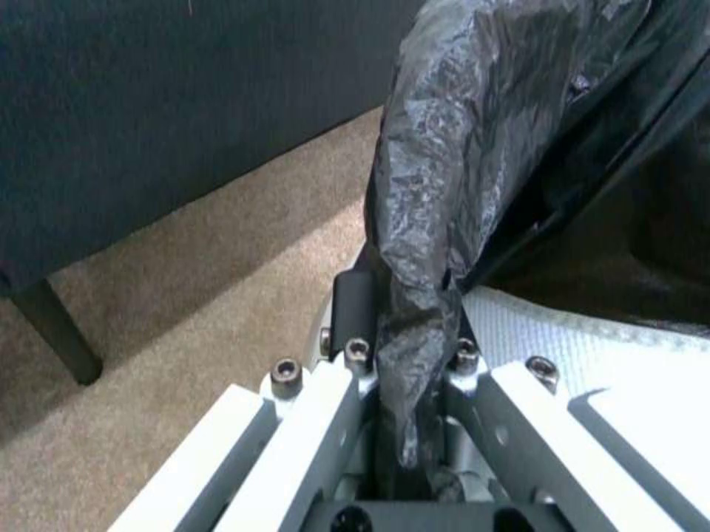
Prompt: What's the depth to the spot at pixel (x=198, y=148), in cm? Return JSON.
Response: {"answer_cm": 27.4}

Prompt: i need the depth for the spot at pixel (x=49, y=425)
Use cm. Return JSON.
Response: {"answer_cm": 37.0}

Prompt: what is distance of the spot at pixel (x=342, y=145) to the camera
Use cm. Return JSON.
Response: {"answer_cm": 66.2}

